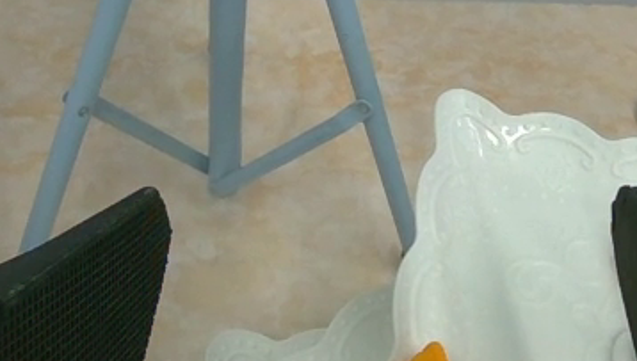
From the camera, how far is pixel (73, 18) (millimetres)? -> 631 mm
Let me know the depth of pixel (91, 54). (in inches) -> 14.2 in
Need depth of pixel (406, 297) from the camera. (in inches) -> 8.0 in
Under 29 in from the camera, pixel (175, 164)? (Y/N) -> Y
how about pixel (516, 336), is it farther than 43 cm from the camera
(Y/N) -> N
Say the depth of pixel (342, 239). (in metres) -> 0.528 m
